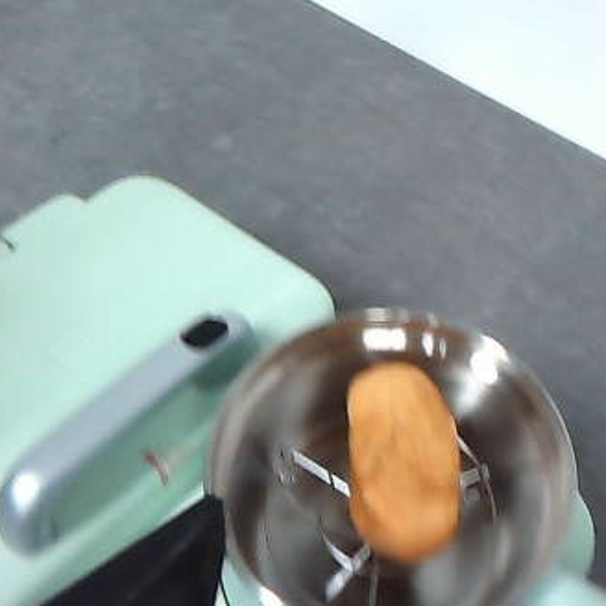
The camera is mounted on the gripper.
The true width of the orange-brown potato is forty-six millimetres.
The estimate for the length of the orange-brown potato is eighty-nine millimetres.
